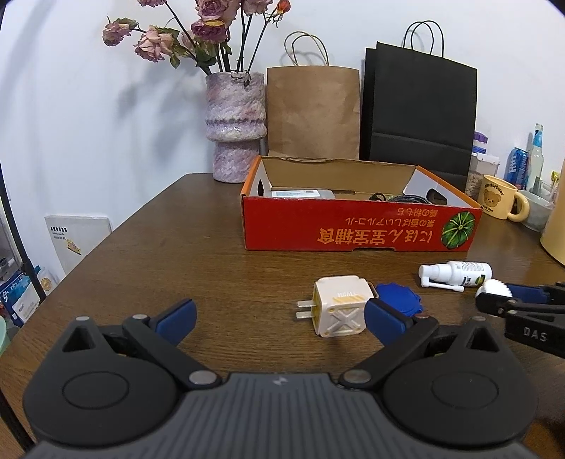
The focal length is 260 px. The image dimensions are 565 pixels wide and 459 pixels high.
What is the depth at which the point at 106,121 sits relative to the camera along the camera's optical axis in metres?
0.61

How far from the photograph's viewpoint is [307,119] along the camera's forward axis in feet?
1.74

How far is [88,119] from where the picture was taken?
607 millimetres

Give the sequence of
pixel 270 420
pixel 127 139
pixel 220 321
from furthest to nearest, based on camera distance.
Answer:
pixel 127 139
pixel 220 321
pixel 270 420

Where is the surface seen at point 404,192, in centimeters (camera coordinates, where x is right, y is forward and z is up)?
(26.0, 51.0, 9.1)

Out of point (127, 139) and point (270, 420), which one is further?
point (127, 139)

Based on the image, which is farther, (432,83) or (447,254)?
(432,83)

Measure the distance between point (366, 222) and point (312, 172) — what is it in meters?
0.23

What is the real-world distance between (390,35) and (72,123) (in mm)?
978

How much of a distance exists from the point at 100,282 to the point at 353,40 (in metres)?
0.68

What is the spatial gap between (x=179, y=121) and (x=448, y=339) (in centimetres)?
71.4

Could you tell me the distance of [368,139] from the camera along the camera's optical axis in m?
0.51

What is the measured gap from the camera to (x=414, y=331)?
0.268 ft

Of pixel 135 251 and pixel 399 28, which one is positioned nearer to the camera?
pixel 135 251

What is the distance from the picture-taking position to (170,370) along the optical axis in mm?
60

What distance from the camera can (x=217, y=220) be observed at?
40.0 cm

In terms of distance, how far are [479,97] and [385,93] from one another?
0.35 m

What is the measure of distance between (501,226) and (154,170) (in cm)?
88.8

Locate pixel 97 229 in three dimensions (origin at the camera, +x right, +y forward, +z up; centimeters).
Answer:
(-66.2, 78.5, 2.4)

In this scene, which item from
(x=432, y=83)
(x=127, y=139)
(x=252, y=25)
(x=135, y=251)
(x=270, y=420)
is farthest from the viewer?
(x=127, y=139)

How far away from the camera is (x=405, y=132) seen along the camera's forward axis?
0.47 metres

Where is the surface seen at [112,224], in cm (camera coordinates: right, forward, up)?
(-58.8, 78.4, 3.9)

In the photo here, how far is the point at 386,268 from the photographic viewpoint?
11.50 inches
